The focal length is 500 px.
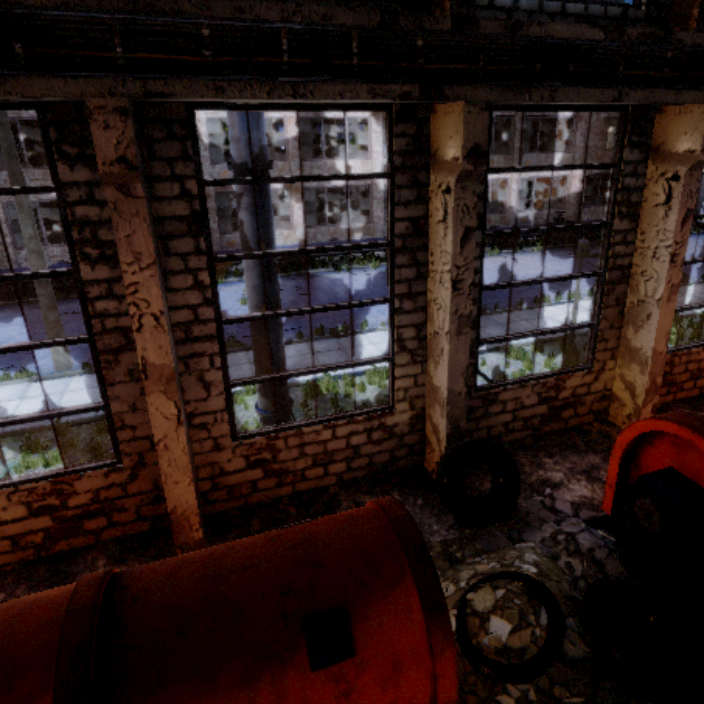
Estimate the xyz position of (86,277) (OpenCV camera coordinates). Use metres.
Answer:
(-3.55, -1.02, 6.81)

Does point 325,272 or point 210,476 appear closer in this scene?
point 210,476

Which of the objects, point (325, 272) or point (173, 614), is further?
point (325, 272)

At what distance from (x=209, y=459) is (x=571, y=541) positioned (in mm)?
5832

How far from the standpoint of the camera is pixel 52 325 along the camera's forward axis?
14974mm

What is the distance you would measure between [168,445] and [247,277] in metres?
3.00

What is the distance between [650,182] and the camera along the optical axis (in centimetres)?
881

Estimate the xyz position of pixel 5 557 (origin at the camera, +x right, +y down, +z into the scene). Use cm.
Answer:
(-517, 303, 800)

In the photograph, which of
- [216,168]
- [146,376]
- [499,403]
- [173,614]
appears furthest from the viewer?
[216,168]

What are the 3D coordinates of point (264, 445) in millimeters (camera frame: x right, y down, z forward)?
(-1448, 1540, 8602)

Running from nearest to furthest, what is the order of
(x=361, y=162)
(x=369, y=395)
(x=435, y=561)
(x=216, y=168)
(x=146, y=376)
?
(x=146, y=376) → (x=435, y=561) → (x=369, y=395) → (x=216, y=168) → (x=361, y=162)

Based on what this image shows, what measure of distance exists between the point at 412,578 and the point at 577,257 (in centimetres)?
2547

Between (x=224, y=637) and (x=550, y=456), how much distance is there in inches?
289

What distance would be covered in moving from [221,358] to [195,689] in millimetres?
4448

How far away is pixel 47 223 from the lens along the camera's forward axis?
32312mm

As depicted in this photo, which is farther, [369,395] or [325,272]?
[325,272]

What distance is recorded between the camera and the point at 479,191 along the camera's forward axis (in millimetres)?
7996

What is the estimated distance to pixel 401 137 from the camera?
729 cm

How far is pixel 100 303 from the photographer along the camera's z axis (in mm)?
6991

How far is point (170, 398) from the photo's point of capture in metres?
6.96

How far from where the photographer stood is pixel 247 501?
8.93 metres

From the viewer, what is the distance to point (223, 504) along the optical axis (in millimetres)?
8790

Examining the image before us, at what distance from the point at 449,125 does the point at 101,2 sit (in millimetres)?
4362
